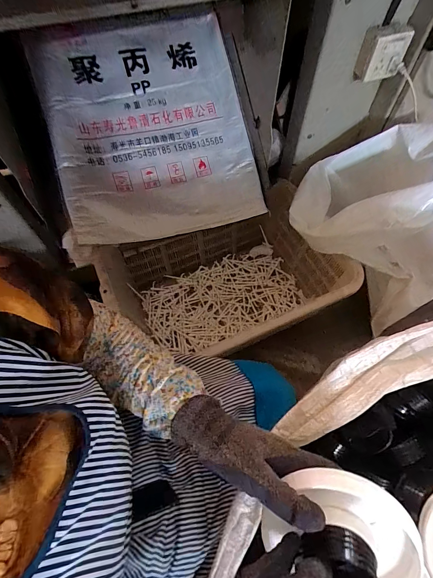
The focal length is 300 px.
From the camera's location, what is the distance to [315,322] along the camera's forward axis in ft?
3.101

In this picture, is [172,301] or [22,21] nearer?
[22,21]

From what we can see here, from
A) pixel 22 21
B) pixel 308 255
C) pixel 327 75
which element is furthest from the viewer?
pixel 308 255

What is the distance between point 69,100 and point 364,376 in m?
0.925

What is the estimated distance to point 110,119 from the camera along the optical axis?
80.6cm

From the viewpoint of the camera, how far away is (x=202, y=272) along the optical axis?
1056 millimetres

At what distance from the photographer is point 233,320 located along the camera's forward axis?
97.7 centimetres

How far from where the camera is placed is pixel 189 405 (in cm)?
31.2

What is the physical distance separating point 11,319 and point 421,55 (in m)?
0.895

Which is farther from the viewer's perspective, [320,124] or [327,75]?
[320,124]

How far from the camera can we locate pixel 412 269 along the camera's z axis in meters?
0.771

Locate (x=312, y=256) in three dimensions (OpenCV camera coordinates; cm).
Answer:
(30.6, -10.3, 94.8)

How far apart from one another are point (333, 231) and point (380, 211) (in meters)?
0.110

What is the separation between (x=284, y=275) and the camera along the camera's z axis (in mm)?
1043

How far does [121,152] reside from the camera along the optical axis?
0.841m

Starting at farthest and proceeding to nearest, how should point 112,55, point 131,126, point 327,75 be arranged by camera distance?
point 131,126 > point 112,55 > point 327,75

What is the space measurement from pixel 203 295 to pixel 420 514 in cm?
78.3

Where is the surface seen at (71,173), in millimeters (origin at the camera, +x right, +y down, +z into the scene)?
(-391, -311, 804)

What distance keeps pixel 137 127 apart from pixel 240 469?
884 mm

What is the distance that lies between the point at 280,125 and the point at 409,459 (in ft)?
2.725

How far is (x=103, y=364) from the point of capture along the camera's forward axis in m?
0.361

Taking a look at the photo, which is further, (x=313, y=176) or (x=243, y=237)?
(x=243, y=237)

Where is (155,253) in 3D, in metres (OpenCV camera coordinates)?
(-0.189, -0.108, 0.917)
